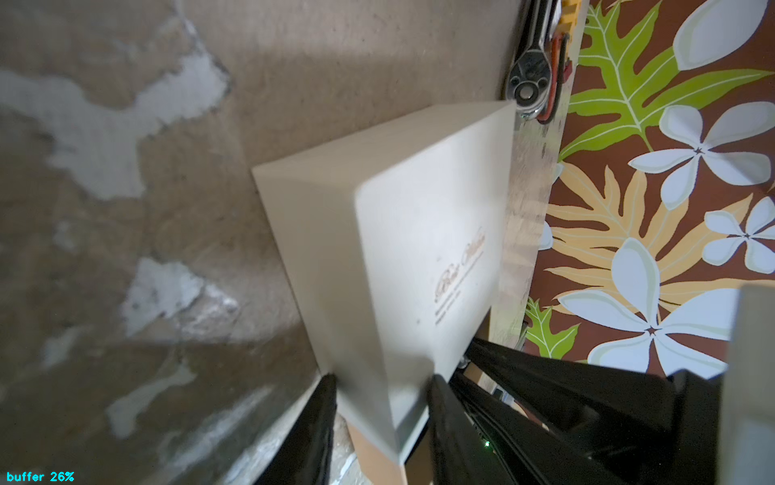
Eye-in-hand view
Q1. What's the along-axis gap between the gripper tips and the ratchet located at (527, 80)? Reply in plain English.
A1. Looks like 5.5 inches.

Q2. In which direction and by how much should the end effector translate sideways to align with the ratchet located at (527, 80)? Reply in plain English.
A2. Maybe 3.7 inches right.

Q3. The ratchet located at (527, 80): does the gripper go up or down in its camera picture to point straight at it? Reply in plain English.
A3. Should be up.

